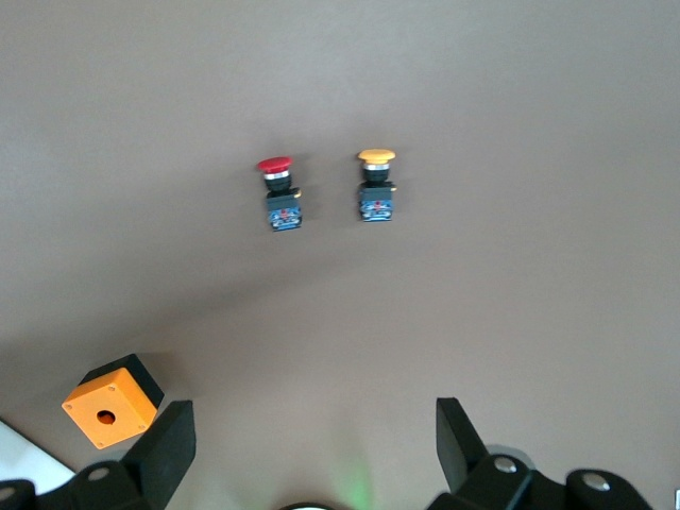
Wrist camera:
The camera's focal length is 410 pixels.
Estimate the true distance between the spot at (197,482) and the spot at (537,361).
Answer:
53.8 centimeters.
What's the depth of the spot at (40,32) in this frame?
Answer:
40.1 centimeters.
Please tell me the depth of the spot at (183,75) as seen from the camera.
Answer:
42.6 centimeters.
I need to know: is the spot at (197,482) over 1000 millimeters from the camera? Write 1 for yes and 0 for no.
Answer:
0
